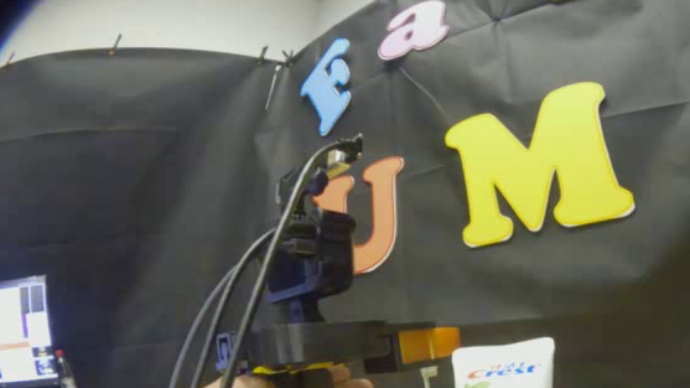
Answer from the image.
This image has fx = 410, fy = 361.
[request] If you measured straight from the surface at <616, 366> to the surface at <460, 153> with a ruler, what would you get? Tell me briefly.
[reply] Best guess: 598 mm.
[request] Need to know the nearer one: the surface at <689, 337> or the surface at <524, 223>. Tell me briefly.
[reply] the surface at <689, 337>
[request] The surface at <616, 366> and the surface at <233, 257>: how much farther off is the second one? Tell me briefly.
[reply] Close to 823 mm.
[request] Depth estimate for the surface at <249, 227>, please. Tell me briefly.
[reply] I'd estimate 1382 mm.
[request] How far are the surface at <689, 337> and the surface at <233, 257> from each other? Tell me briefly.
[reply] Around 1286 mm.
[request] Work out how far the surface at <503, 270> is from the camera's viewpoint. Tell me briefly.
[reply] About 695 mm.
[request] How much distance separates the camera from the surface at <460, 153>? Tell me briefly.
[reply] Close to 859 mm.
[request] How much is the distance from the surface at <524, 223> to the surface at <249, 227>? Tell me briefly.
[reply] Looks like 969 mm.
